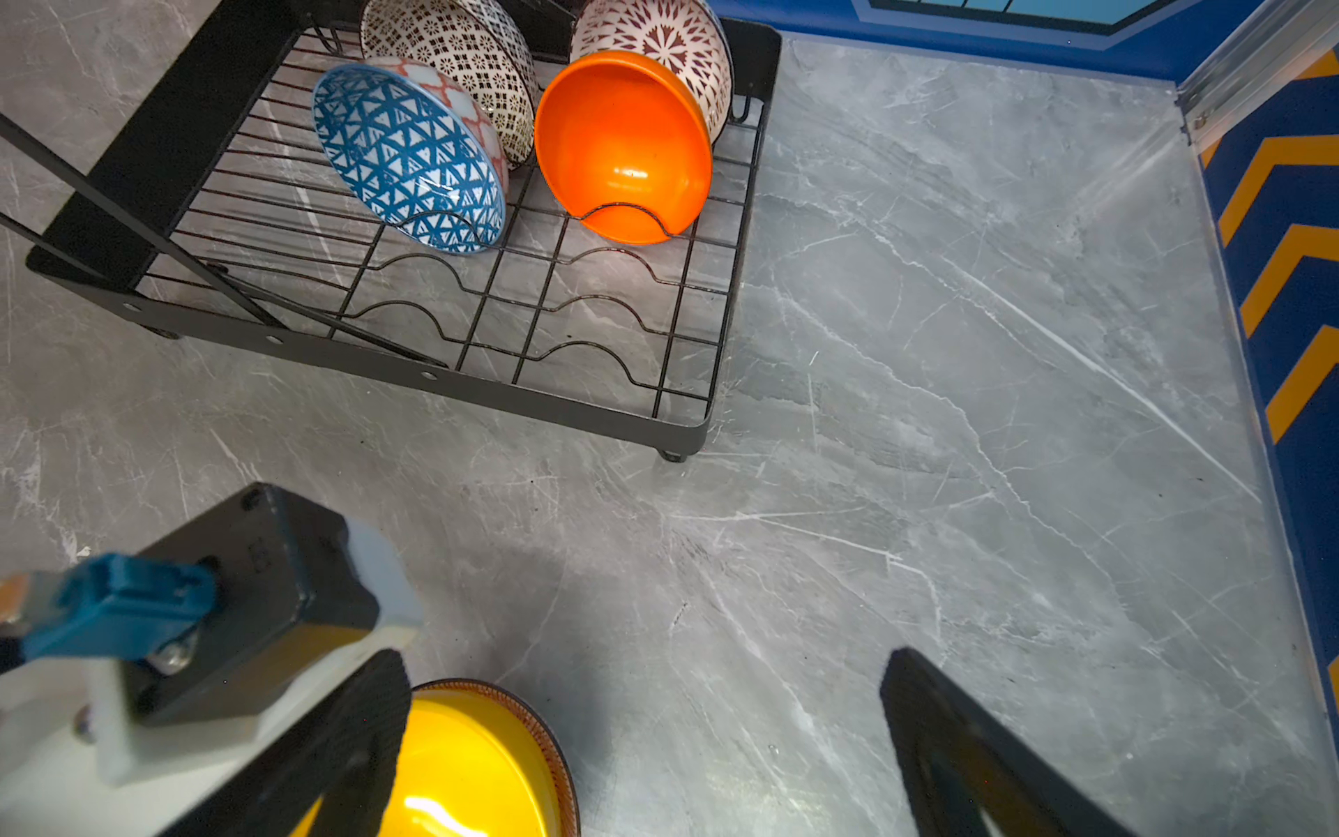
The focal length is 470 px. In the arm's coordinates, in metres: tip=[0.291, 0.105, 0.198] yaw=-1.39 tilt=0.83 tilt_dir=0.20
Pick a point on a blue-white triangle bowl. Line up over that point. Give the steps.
Blue-white triangle bowl: pixel (411, 155)
Where the gripper would land: (664, 629)
Error right in the image ≈ -0.172 m
Error up in the image ≈ 0.274 m
Image right, in the arm's axes = (cos(yaw), sin(yaw)) = (cos(-1.39), sin(-1.39)) = (0.180, -0.984)
Image up, in the arm's axes = (-sin(yaw), cos(yaw)) = (0.984, 0.180)
Move = error right × image right + error up × image up = -0.172 × (0.180, -0.984) + 0.274 × (0.984, 0.180) = (0.239, 0.219) m
New position = tip + move = (0.291, 0.105) + (0.239, 0.219) = (0.530, 0.324) m
Length of the move = √(0.239² + 0.219²) = 0.324 m
Lined up to begin with (within 0.02 m)? 0.324 ≥ 0.02, so no
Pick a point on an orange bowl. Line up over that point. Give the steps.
Orange bowl: pixel (623, 146)
Where the gripper would land: (664, 629)
Error right in the image ≈ -0.029 m
Error up in the image ≈ 0.286 m
Image right, in the arm's axes = (cos(yaw), sin(yaw)) = (cos(-1.39), sin(-1.39)) = (0.180, -0.984)
Image up, in the arm's axes = (-sin(yaw), cos(yaw)) = (0.984, 0.180)
Move = error right × image right + error up × image up = -0.029 × (0.180, -0.984) + 0.286 × (0.984, 0.180) = (0.276, 0.080) m
New position = tip + move = (0.291, 0.105) + (0.276, 0.080) = (0.567, 0.185) m
Length of the move = √(0.276² + 0.080²) = 0.287 m
Lined up to begin with (within 0.02 m)? 0.287 ≥ 0.02, so no
